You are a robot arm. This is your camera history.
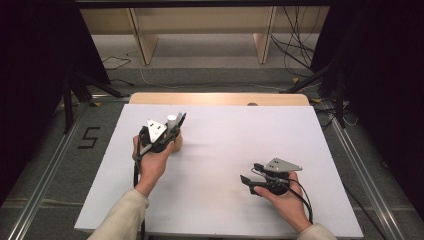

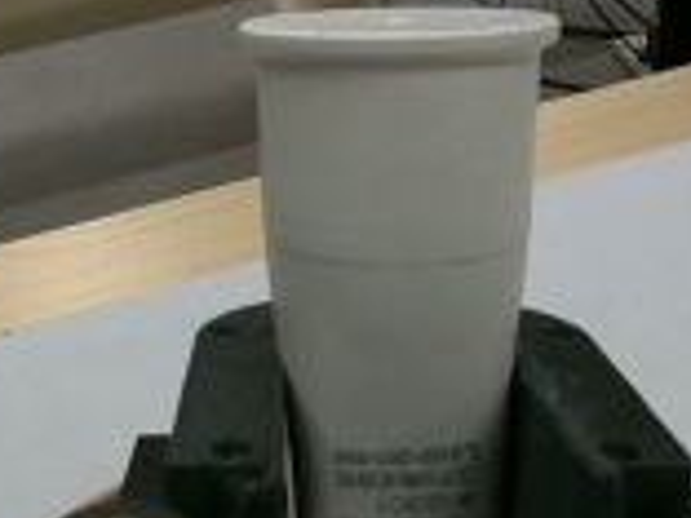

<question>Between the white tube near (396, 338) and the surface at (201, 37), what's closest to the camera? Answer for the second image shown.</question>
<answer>the white tube near (396, 338)</answer>
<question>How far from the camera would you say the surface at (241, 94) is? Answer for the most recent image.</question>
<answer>7.0 feet</answer>
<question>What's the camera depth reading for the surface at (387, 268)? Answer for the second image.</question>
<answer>0.3 feet</answer>
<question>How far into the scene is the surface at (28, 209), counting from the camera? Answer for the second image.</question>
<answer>5.9 feet</answer>
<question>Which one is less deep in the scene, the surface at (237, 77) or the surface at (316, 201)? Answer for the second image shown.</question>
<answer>the surface at (316, 201)</answer>
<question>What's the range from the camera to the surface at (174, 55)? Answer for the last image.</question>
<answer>7.7 feet</answer>
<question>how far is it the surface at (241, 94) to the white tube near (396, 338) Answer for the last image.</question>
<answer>6.9 feet</answer>
